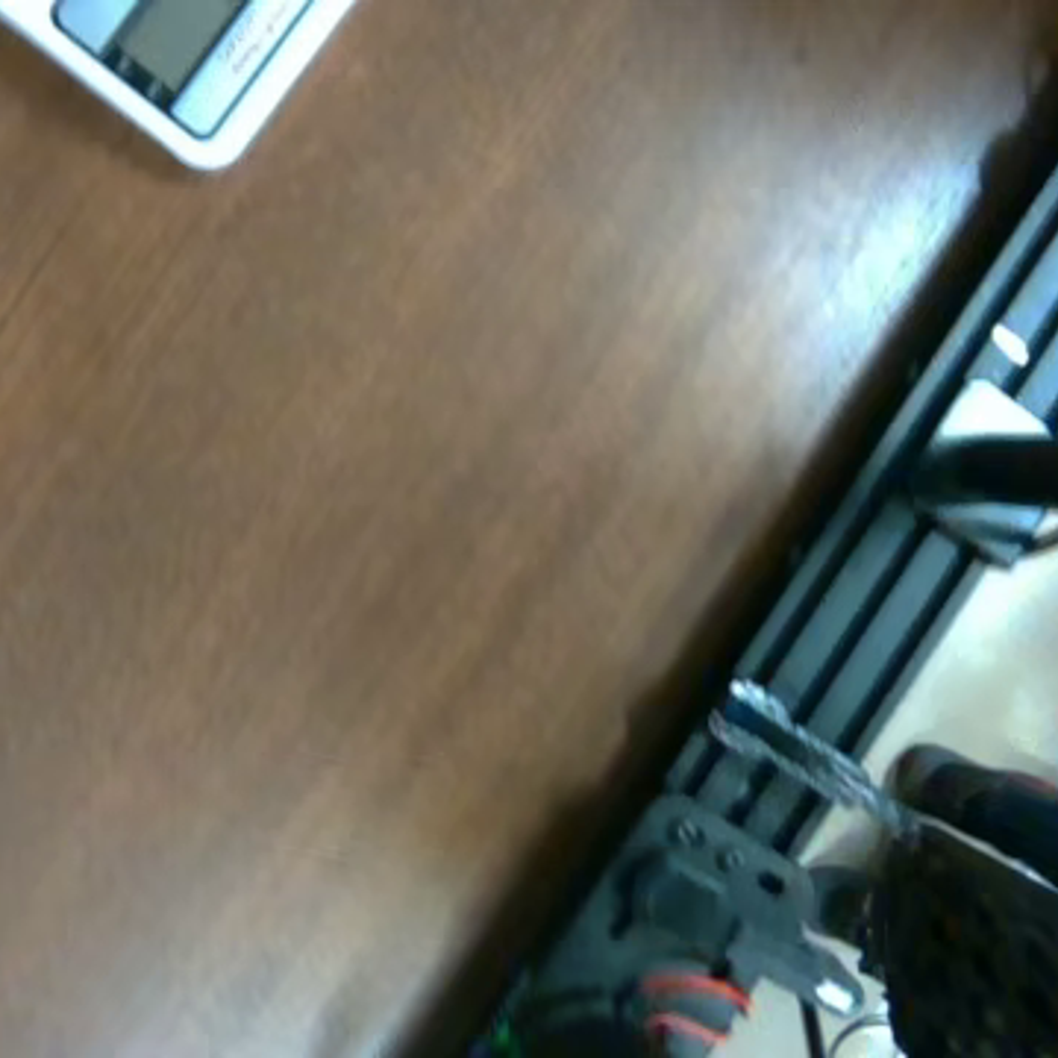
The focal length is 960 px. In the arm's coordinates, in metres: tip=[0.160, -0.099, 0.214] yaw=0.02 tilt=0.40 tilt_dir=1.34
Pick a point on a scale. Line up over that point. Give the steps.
Scale: at (192, 63)
Spot straight below the gripper: (371, 581)
Error right in the image ~ -0.056 m
Error up in the image ~ 0.159 m
Image right, in the arm's axes = (cos(yaw), sin(yaw)) = (cos(0.02), sin(0.02)) = (1.000, 0.020)
Image up, in the arm's axes = (-sin(yaw), cos(yaw)) = (-0.020, 1.000)
Move = error right * image right + error up * image up = -0.056 * (1.000, 0.020) + 0.159 * (-0.020, 1.000) = (-0.059, 0.158) m
New position = tip + move = (0.160, -0.099) + (-0.059, 0.158) = (0.101, 0.059) m
Distance to move = sqrt((-0.059)**2 + 0.158**2) = 0.169 m
Lined up before the move (within 0.02 m)? 0.169 >= 0.02, so no
